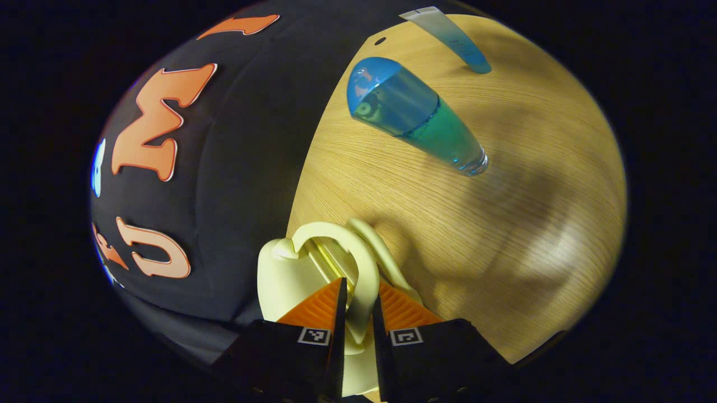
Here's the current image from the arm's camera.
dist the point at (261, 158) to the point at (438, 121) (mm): 534
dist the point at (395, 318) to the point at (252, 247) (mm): 638
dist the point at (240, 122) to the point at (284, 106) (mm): 150
